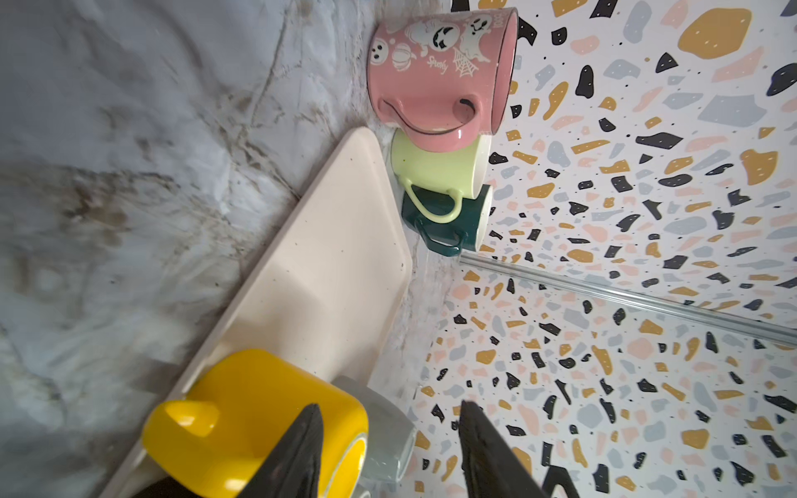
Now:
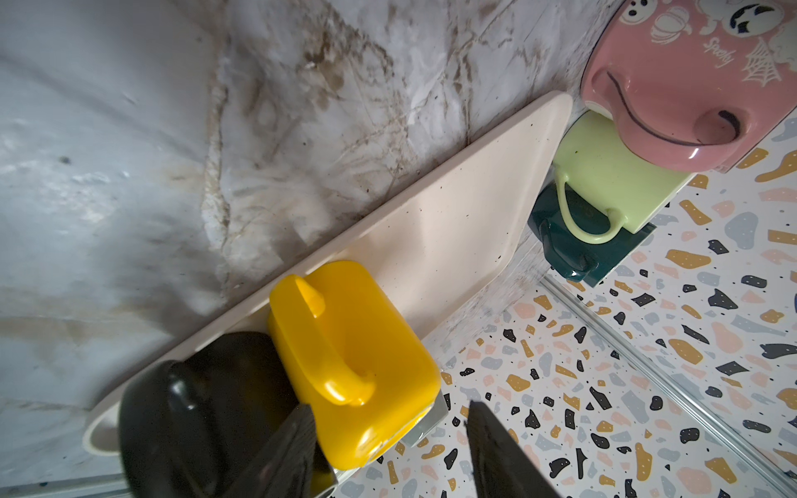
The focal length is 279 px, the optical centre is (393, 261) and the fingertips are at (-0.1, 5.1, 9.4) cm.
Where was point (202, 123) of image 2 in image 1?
out of view
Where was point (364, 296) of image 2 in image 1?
[265, 378]
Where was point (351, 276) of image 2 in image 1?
[243, 365]
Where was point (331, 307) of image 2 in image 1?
[228, 410]
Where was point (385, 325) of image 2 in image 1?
[298, 394]
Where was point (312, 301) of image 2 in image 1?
[199, 416]
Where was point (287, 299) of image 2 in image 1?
[161, 435]
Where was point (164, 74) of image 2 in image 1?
out of view
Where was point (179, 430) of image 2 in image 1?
out of view
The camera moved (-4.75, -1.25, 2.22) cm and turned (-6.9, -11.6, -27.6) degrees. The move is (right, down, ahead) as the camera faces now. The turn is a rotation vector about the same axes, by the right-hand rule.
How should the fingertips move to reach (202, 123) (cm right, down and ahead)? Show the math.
Same point in image 1: out of view, so can't triangulate
Estimated depth: about 9.8 cm
Right of the camera: about -6.7 cm
Down from the camera: about -4.5 cm
From the fingertips = (right, down, depth) - fingertips = (-6.7, -4.5, 9.8) - (-0.1, 5.1, 9.4) = (-6.6, -9.6, 0.4) cm
Between the fingers? no
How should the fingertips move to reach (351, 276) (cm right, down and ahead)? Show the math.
Same point in image 1: (243, 365)
Lens distortion: small
Without the rotation = (243, 365) rotated by (6.9, 11.6, 27.6) degrees = (291, 263)
Shift in x = 291 - 351 = -60 px
Pixels from centre = 291 - 393 = -102 px
Depth = (focal length * move right - pixels from centre * move ahead) / shift = (279 * (-4.75) - (-102) * 2.22) / (-60) = (-1325.25 - (-226.44)) / (-60) = -1098.81 / (-60) = 18.3 cm
Right of the camera = (x - centre x) * depth / focal length = (351 - 393) * 18.3 / 279 = -2.8 cm
Down from the camera = (y - centre y) * depth / focal length = (276 - 261) * 18.3 / 279 = 1.0 cm
From the fingertips = (right, down, depth) - fingertips = (-2.8, 1.0, 18.3) - (-0.1, 5.1, 9.4) = (-2.7, -4.1, 8.9) cm
Between the fingers? no
